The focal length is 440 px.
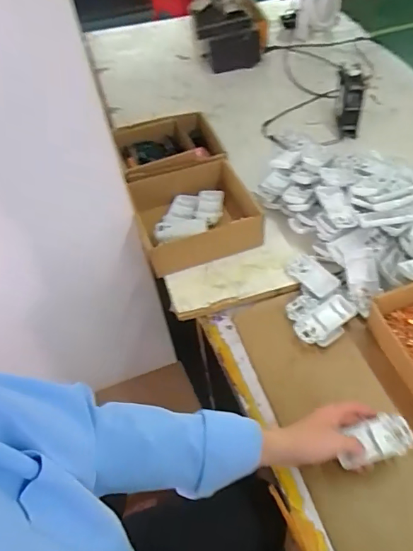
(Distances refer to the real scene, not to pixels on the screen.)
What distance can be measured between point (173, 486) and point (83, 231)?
430mm

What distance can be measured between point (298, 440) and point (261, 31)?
1.074 meters

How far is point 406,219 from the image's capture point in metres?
0.684

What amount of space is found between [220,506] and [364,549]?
203 millimetres

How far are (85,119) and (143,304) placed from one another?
16.54 inches

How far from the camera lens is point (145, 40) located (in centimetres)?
129.1

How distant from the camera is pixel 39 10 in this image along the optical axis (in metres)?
0.508

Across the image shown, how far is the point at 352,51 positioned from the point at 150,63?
21.34 inches

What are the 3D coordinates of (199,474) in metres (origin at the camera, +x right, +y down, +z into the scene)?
(-0.007, 0.224, 0.477)

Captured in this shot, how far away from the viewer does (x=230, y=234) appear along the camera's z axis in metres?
0.746

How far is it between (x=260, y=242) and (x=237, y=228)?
5.0 cm

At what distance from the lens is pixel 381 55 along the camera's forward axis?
48.66 inches

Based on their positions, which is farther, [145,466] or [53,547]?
[145,466]

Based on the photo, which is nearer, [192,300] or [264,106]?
[192,300]

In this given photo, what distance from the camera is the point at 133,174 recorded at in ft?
2.731

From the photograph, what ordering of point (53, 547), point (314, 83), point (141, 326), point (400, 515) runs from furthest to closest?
point (314, 83) > point (141, 326) > point (400, 515) > point (53, 547)

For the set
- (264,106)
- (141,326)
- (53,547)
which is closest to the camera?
(53,547)

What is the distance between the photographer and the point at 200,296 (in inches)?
28.60

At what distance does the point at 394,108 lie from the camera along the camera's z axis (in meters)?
1.075

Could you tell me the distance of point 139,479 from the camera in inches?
18.12

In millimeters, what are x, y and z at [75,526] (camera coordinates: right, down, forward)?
(-106, 205, 349)

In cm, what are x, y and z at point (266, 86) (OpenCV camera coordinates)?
(15.5, -46.3, 116.0)

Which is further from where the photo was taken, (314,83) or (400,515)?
(314,83)
